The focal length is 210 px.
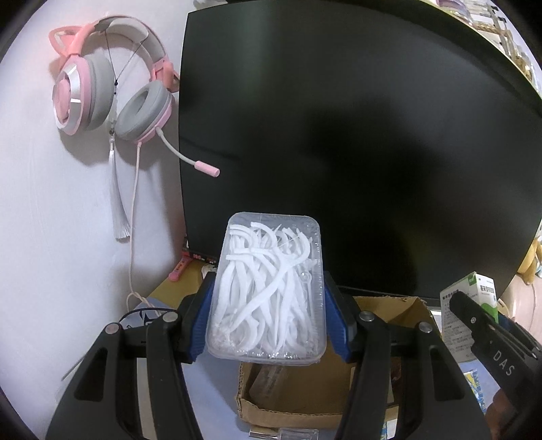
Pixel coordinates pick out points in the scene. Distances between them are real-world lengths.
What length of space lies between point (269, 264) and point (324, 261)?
0.548ft

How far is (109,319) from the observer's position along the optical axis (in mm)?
263

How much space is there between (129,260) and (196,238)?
156 mm

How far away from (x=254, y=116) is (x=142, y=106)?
15.1 cm

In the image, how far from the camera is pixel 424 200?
184 mm

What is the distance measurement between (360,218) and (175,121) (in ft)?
1.240

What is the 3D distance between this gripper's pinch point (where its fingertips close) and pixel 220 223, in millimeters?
157

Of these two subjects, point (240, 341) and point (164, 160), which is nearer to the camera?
point (240, 341)

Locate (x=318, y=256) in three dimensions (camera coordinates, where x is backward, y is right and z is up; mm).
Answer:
(-110, 28, -19)

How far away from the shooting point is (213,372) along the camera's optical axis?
0.222 metres

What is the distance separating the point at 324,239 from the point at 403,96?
184 mm

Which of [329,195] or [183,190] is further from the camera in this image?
[183,190]

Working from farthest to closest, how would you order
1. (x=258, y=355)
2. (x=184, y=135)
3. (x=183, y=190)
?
(x=183, y=190) → (x=184, y=135) → (x=258, y=355)

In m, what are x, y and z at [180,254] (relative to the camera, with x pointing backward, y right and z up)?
(-0.472, -0.210, -0.078)

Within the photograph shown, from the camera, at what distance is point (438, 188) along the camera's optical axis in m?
0.172

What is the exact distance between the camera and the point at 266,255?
10.9 cm

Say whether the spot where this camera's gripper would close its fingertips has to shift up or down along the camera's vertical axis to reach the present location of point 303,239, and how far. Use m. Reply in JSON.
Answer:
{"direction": "up", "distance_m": 0.025}

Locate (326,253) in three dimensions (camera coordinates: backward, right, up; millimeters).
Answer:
(-249, 71, -38)

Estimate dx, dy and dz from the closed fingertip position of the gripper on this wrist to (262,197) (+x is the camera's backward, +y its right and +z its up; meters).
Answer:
(-0.107, -0.006, 0.063)

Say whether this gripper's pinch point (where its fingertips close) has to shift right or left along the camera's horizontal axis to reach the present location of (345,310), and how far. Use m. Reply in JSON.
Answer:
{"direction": "right", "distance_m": 0.032}

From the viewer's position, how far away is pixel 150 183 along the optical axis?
13.54 inches

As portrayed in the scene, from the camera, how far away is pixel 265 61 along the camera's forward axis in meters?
0.163

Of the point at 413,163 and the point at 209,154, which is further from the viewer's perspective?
the point at 209,154

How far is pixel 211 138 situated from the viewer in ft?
0.717

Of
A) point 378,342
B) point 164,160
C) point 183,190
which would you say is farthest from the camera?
point 164,160

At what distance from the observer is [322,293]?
0.095m

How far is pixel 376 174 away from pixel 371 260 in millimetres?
109
